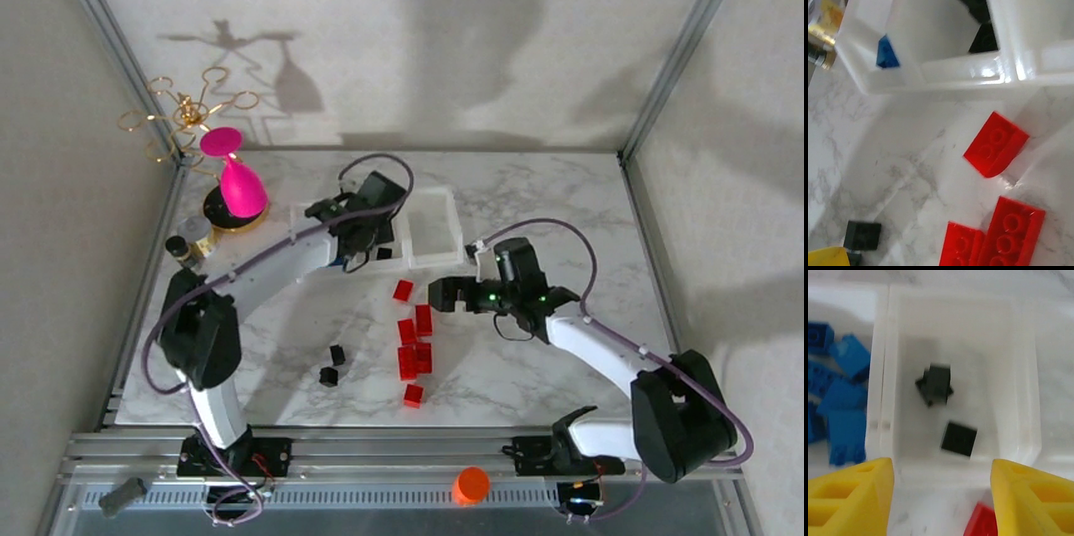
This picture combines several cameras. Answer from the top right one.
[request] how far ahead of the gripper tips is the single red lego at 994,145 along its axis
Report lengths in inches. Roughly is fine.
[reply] around 5 inches
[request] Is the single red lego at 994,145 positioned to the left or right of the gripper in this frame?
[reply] right
